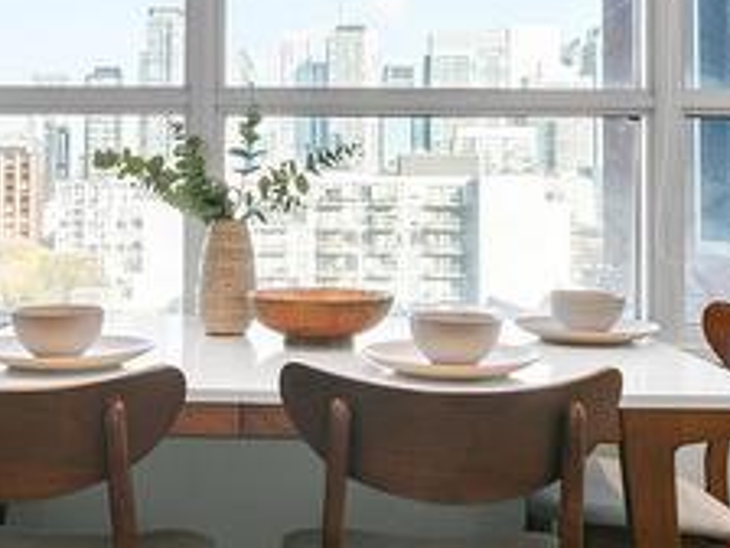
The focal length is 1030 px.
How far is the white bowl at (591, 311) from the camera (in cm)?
206.6
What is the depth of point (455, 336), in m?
1.684
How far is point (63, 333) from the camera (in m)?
1.745
